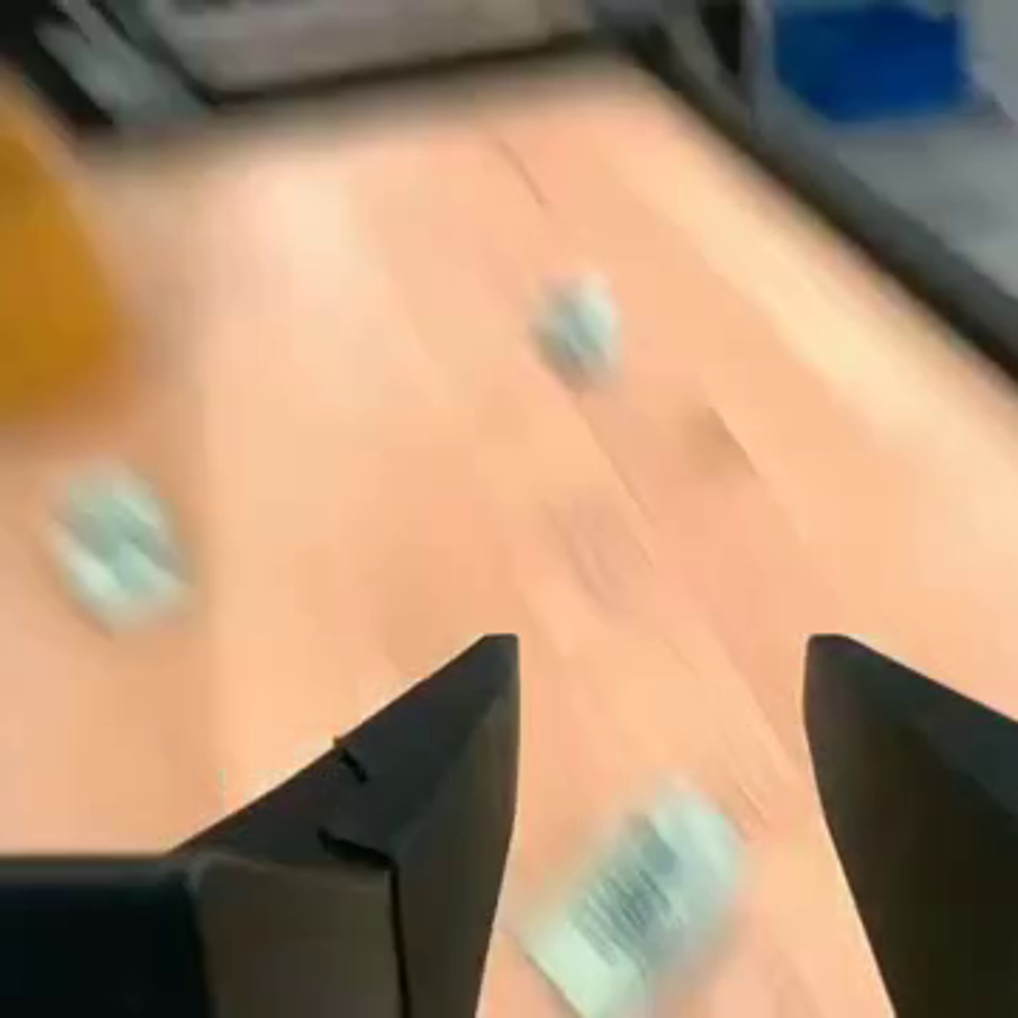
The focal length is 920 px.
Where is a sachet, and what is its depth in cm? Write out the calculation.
Location: (637, 892)
Opposite edges: (589, 858), (702, 960)
Size in the image = sqrt((702 - 589)**2 + (960 - 858)**2) = 152 px
True size ~ 3.4 cm
Depth = focal length * true size / size in the image = 920 * 3.4 / 152 = 20.6 cm
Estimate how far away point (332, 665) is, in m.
0.265
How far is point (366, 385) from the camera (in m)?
0.362
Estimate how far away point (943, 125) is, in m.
2.543
